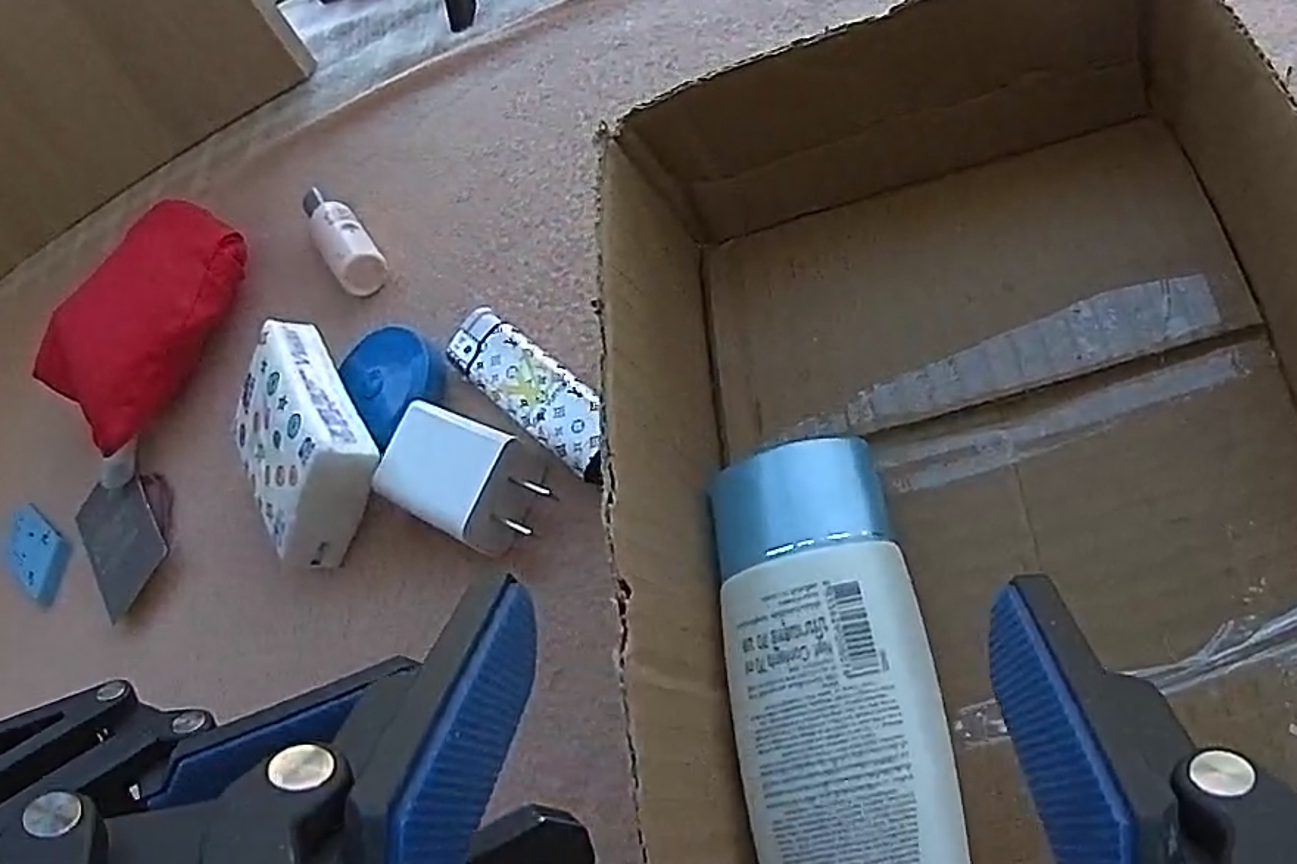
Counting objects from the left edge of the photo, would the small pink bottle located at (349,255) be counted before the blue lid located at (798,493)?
yes
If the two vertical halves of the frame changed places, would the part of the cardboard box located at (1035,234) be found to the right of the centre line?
no
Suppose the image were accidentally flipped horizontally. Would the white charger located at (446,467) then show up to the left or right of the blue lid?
right
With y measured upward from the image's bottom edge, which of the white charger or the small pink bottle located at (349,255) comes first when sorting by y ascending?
the white charger
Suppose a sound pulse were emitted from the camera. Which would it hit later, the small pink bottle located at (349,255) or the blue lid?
the small pink bottle
